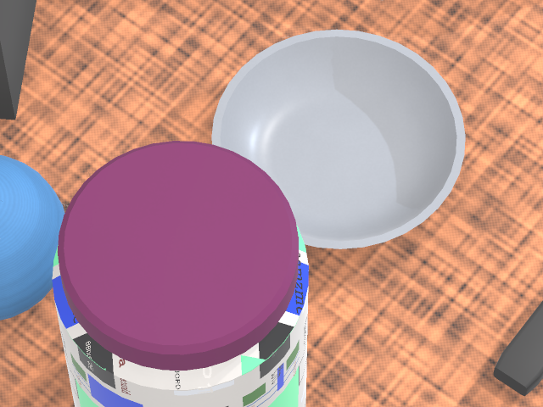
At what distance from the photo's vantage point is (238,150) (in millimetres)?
841

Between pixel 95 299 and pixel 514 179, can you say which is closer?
pixel 95 299

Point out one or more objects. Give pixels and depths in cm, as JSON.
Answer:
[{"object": "jar", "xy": [182, 283], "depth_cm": 69.7}]

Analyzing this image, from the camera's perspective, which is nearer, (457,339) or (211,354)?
(211,354)

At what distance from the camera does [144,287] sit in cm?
69.7

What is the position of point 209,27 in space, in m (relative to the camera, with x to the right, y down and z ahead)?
(-0.022, -0.064, 0.878)

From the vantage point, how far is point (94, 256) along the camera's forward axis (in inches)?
27.62

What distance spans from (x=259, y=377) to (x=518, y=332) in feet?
0.421

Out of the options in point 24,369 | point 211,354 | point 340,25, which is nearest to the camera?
point 211,354

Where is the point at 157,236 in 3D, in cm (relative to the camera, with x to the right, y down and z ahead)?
(-3.3, 1.0, 70.5)

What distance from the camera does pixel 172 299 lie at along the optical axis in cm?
69.5

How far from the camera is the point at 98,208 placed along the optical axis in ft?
2.327

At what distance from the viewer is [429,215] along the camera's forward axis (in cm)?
81.9

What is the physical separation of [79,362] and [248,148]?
148mm

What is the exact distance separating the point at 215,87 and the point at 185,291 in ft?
0.598

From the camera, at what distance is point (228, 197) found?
2.332 feet

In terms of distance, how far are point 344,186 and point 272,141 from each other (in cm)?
3.1

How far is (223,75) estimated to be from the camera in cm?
86.8
